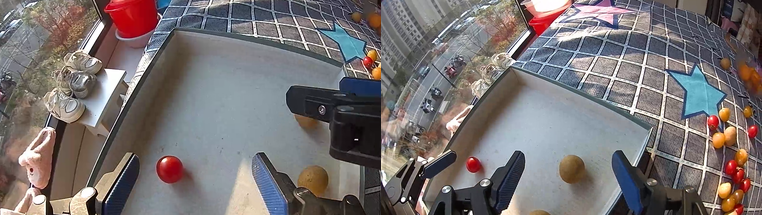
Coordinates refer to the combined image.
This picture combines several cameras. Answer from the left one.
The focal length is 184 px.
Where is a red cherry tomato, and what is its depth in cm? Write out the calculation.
Location: (170, 169)
Opposite edges: (155, 169), (184, 169)
Apparent size = 184 − 155 = 29 px
Real size ≈ 2.2 cm
Depth = focal length × real size / apparent size = 184 × 2.2 / 29 = 14.0 cm
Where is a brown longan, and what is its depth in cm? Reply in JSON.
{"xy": [313, 179], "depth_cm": 10.9}
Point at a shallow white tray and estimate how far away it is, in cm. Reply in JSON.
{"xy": [223, 81], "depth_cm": 19.4}
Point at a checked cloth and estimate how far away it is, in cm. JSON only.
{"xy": [253, 3], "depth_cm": 28.0}
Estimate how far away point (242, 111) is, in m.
0.172
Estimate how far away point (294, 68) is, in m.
0.189
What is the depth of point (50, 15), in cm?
67.0
